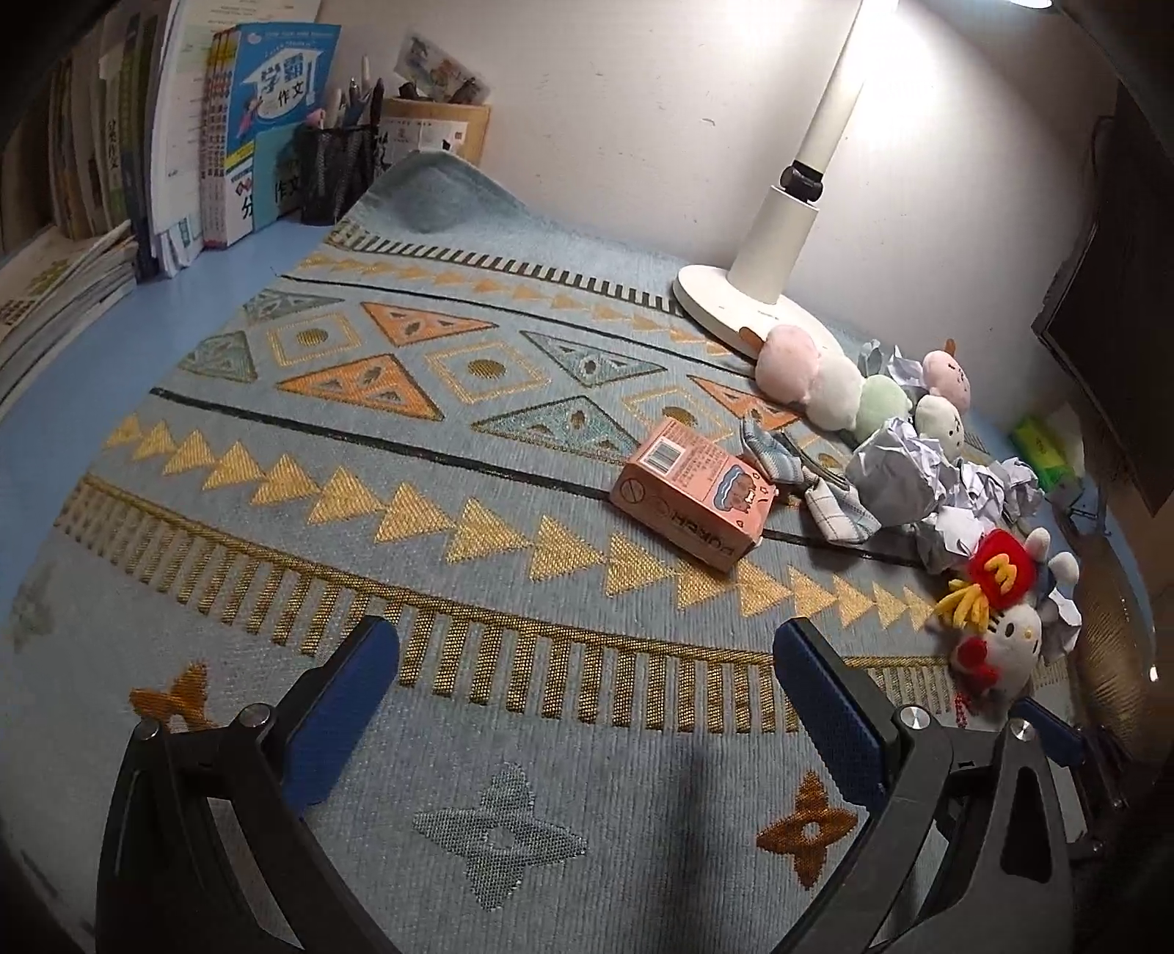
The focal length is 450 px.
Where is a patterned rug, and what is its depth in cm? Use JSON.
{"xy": [405, 435], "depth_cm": 17.1}
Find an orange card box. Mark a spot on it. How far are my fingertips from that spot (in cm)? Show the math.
Where the fingertips would meet: pixel (581, 607), depth ≈ 13.1 cm
Orange card box: pixel (698, 494), depth ≈ 16.0 cm
Forward = object depth − fingertip depth = 16.0 − 13.1 = 2.9 cm
Right of the fingertips ≈ 4.2 cm
Down from the fingertips ≈ -3.3 cm
Distance = √(forward² + right² + down²) = √(2.9² + 4.2² + (-3.3)²) = 6.1 cm
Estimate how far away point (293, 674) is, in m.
0.10
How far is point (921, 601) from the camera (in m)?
0.18
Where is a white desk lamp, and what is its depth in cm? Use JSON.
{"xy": [735, 299], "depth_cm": 32.4}
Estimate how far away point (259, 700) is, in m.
0.09
